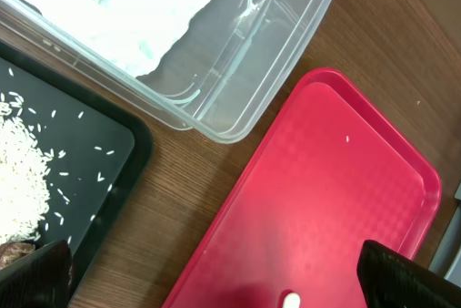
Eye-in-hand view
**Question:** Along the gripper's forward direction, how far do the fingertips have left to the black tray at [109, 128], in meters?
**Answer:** 0.170 m.

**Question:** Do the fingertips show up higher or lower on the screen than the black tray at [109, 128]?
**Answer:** Lower.

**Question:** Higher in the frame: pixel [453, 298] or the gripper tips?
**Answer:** The gripper tips.

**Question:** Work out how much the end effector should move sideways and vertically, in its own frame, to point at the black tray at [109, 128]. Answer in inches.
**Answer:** Left 3.7 in, then down 1.0 in.

